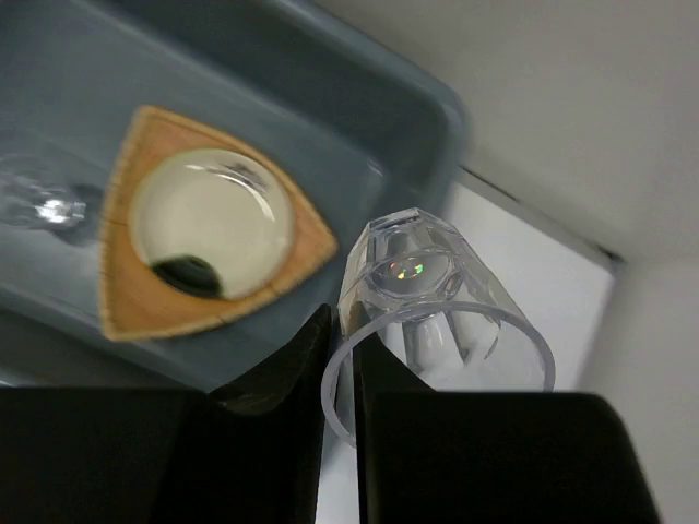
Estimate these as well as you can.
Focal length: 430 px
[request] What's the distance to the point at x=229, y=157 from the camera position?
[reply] 450 mm
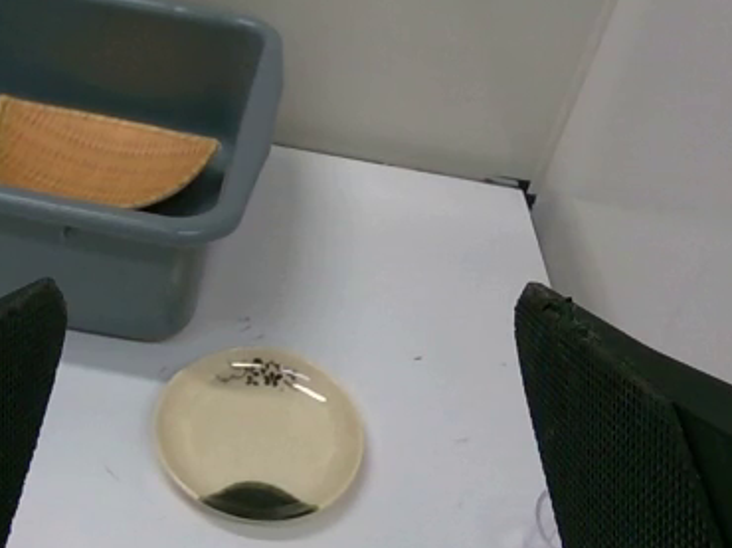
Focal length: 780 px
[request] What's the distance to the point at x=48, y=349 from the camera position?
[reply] 140 mm
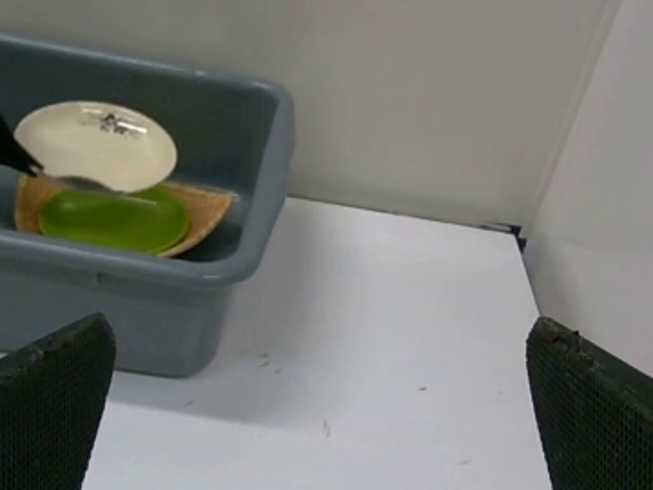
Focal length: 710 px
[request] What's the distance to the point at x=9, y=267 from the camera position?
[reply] 535 mm
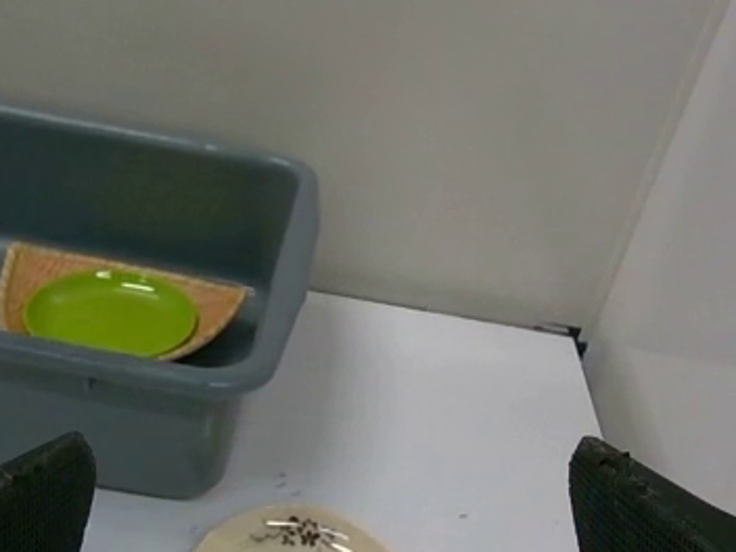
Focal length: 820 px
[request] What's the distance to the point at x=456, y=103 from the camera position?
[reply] 807 mm
